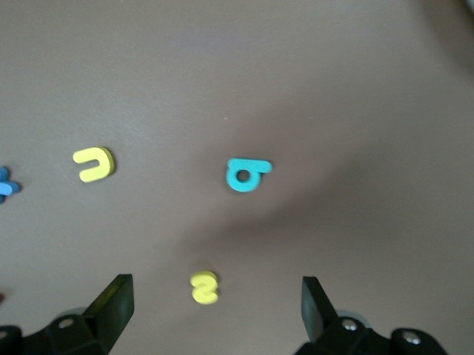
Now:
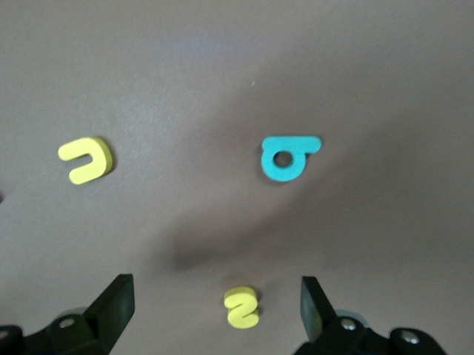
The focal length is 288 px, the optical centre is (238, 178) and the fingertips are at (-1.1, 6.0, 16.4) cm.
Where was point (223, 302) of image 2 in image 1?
[189, 281]
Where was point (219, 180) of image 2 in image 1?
[194, 187]
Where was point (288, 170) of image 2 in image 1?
[247, 184]
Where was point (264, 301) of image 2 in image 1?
[223, 283]
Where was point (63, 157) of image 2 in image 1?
[76, 160]
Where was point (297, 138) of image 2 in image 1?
[254, 161]
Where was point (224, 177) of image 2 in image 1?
[198, 185]
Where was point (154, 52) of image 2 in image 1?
[153, 88]
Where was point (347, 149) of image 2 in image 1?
[291, 172]
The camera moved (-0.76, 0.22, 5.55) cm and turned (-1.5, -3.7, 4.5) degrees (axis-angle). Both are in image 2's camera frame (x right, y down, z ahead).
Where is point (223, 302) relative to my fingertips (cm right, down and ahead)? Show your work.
In image 1: (189, 281)
Lens distortion: small
Corrected for the turn = (189, 281) rotated by (1.5, 3.7, -4.5) degrees = (216, 275)
Disparity in y = 275 − 302 = -27 px
Pixels from centre = 275 − 178 = 97 px
Depth = (focal length × move down − pixels from centre × move ahead) ÷ disparity = (288 × 0.22 − 97 × 5.55) ÷ (-27) = (63.36 − 538.35) ÷ (-27) = -474.99 ÷ (-27) = 17.6 cm
Right of the camera = (x − centre x) × depth ÷ focal length = (223 − 238) × 17.6 ÷ 288 = -0.9 cm
Down from the camera = (y − centre y) × depth ÷ focal length = (302 − 178) × 17.6 ÷ 288 = 7.6 cm
From the fingertips = (right, down, depth) − fingertips = (-0.9, 7.6, 17.6) − (-1.1, 6.0, 16.4) = (0.2, 1.6, 1.2) cm
Between the fingers? maybe
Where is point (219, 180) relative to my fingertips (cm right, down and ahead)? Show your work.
In image 1: (194, 187)
Lens distortion: small
Corrected for the turn = (194, 187) rotated by (1.5, 3.7, -4.5) degrees = (213, 182)
Disparity in x = 213 − 219 = -6 px, too small to triangulate
Depth by eye ≈ 16.8 cm
Right of the camera = (x − centre x) × depth ÷ focal length = (219 − 238) × 16.8 ÷ 288 = -1.1 cm
Down from the camera = (y − centre y) × depth ÷ focal length = (180 − 178) × 16.8 ÷ 288 = 0.1 cm
From the fingertips = (right, down, depth) − fingertips = (-1.1, 0.1, 16.8) − (-1.1, 6.0, 16.4) = (0.0, -5.9, 0.4) cm
Between the fingers? no
